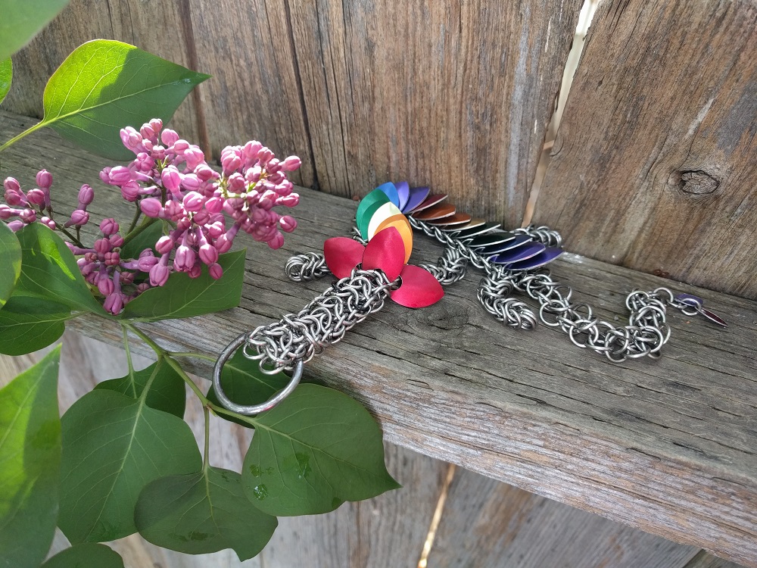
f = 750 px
Operator: Camera distance of the green leaf near (113, 94)? I need it in cm.
Robot: roughly 22.8 cm
Operator: Based on this photo, what's the distance between the large metal ring near (251, 407) and the metal scale maille dragon near (425, 284)? I need it in cm.
Robot: roughly 6.8 cm
Operator: Depth order question: does the surface at (408, 42) come after the large metal ring near (251, 407) going away from the camera? Answer yes or no.
Robot: yes
Operator: Need to know if the surface at (232, 166) is further from the camera than the metal scale maille dragon. Answer yes or no.
Robot: no
Operator: Given 11 cm, is the plant stem near (185, 375) nearer the camera than that? Answer yes or no.
Robot: no
Operator: Estimate the distance that separates the green leaf near (113, 94) and the surface at (474, 96). I need it in cm.
Robot: roughly 11.6 cm
Operator: Is the surface at (474, 96) less than 40 cm away from where the picture was taken? Answer yes or no.
Robot: yes
